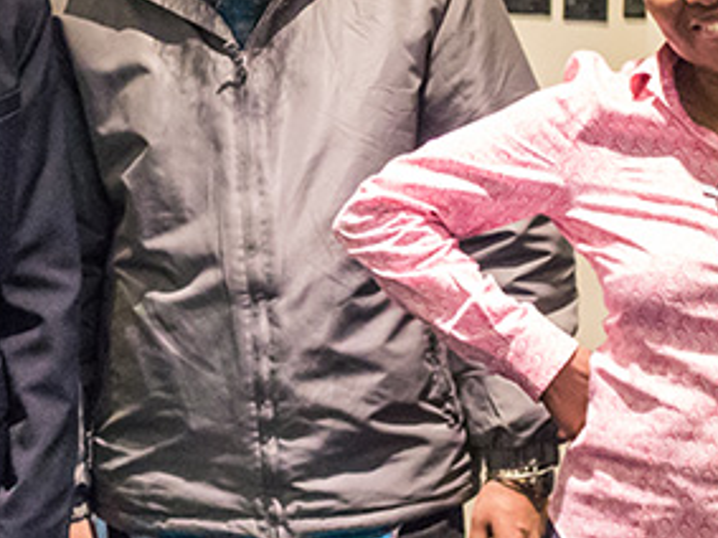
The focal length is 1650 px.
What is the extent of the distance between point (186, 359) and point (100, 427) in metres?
0.16

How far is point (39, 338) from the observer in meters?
2.05

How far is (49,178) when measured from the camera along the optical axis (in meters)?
2.06

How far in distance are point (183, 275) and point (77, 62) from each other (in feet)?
1.05

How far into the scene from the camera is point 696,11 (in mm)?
1772

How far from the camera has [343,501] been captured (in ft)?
6.69

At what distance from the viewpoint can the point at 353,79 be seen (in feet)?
6.82

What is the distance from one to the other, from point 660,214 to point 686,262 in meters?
0.07

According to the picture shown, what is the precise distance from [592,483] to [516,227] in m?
0.42

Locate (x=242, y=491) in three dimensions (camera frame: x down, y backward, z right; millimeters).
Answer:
(272, -2046, -144)

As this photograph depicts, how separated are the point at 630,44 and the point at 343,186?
2.15 meters

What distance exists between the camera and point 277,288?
2044 millimetres

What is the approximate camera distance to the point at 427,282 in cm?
193

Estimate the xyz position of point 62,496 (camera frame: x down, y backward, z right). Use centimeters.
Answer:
(28, -206, -37)

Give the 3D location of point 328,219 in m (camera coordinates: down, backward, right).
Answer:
(-0.06, -2.06, -0.04)

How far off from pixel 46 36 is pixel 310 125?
36 centimetres

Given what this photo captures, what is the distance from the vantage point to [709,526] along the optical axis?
69.1 inches

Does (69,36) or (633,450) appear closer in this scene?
(633,450)

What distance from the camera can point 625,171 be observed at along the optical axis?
72.8 inches

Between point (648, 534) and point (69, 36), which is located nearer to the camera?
point (648, 534)
